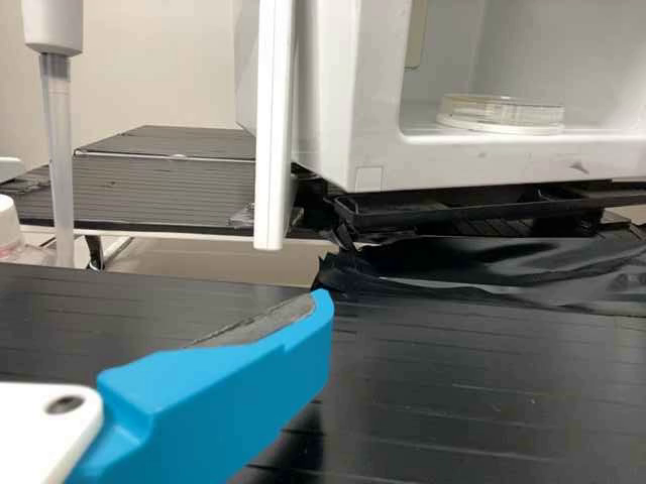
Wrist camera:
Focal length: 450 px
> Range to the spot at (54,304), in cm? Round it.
Approx. 23 centimeters
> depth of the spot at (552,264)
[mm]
Approx. 344 millimeters
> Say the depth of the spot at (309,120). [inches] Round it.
Approx. 12 inches
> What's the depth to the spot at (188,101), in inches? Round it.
Approx. 39 inches
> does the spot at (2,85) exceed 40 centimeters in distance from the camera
Yep
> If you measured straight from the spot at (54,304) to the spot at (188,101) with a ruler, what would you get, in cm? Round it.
Approx. 84 centimeters
